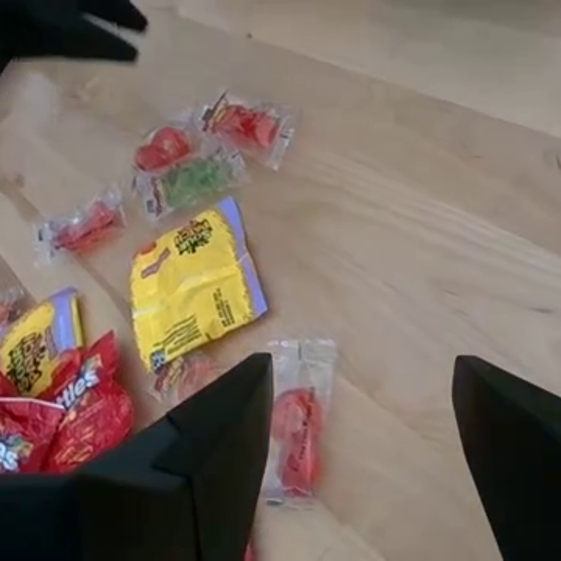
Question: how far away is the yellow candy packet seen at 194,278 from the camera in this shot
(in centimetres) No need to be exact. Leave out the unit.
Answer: 28

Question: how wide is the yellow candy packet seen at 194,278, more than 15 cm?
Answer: No

